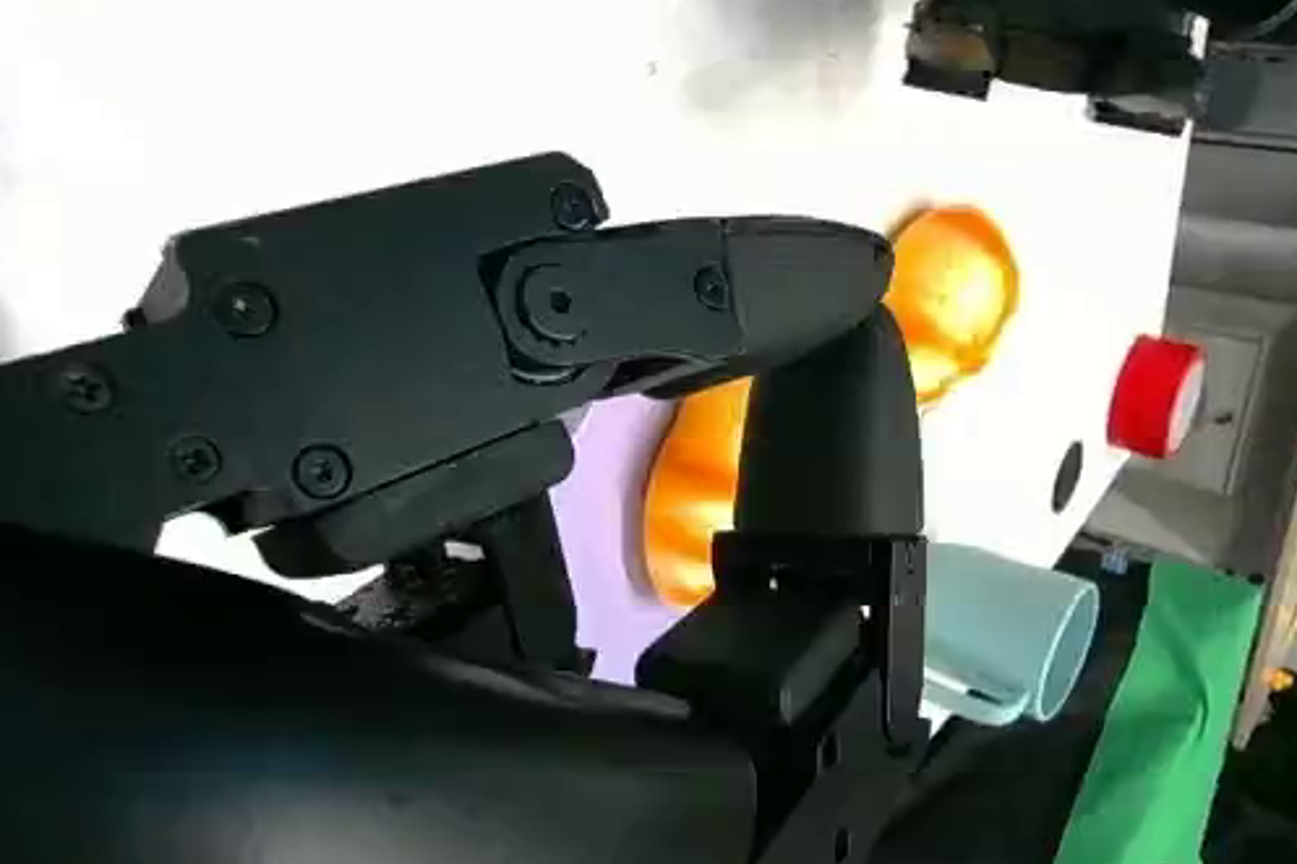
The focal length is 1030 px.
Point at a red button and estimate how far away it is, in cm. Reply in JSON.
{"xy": [1154, 395], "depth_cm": 79.4}
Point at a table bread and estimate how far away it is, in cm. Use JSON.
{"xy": [951, 291], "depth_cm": 43.0}
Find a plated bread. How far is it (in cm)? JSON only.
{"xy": [692, 499], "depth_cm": 33.0}
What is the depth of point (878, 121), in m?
0.403
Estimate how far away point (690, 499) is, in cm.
33.0
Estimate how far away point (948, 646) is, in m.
0.524
